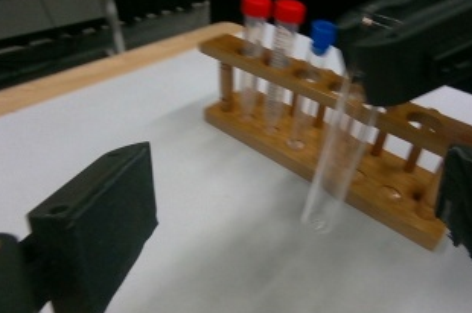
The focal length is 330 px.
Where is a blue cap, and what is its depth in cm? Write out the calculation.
Location: (325, 29)
Opposite edges: (323, 20), (323, 52)
Apparent span = 52 - 20 = 32 px
Physical span: about 2.2 cm
Depth = focal length * physical span / apparent span = 330 * 2.2 / 32 = 22.7 cm
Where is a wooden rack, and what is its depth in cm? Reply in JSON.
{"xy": [393, 186], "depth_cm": 26.7}
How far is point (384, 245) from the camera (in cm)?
24.0
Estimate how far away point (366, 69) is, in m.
0.101
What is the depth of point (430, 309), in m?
0.205
